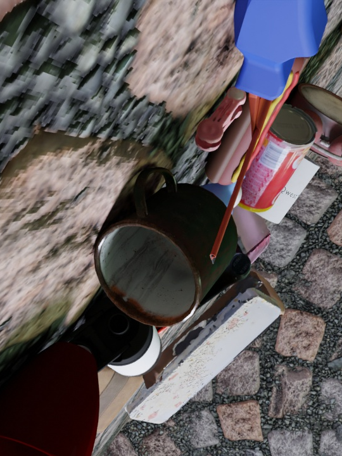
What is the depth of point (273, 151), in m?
0.658
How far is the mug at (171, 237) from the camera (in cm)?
43.0
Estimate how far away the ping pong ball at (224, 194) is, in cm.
63.6
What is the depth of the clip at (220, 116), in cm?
45.5
